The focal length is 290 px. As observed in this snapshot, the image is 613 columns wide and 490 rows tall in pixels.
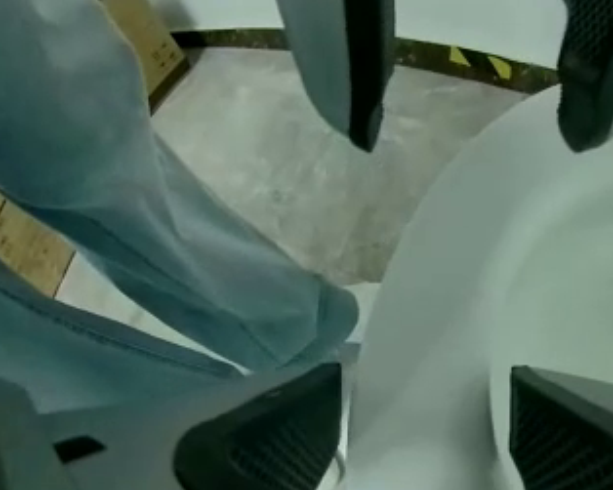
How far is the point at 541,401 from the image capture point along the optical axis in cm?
5.5

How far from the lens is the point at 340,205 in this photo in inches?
26.12

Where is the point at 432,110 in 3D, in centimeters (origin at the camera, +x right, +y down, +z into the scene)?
(28.7, -33.5, 63.2)

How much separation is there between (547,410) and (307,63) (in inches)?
4.13

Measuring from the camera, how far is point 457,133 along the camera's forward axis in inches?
22.89

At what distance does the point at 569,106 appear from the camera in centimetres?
5.0

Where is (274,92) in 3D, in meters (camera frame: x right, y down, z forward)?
(-0.126, -0.473, 0.914)

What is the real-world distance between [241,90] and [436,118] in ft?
2.270

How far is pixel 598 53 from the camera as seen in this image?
3.6 cm

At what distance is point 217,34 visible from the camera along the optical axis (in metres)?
1.145

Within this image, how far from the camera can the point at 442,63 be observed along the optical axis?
0.651 m

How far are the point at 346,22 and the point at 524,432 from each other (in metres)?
0.115

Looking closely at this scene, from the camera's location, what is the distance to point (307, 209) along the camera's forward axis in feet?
2.305

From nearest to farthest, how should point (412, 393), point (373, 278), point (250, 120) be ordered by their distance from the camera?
1. point (412, 393)
2. point (373, 278)
3. point (250, 120)

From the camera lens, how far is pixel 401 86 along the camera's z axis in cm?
70.0

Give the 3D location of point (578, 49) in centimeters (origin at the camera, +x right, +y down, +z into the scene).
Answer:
(5.8, -4.7, 3.9)

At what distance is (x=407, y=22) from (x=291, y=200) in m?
0.551

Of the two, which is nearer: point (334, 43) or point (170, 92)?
point (334, 43)

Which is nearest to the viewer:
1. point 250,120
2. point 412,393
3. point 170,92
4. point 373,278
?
point 412,393

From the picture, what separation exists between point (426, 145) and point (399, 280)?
0.613 m

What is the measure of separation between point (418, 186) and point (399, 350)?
56.2cm

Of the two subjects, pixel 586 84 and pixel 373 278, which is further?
pixel 373 278

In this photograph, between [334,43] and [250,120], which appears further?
[250,120]
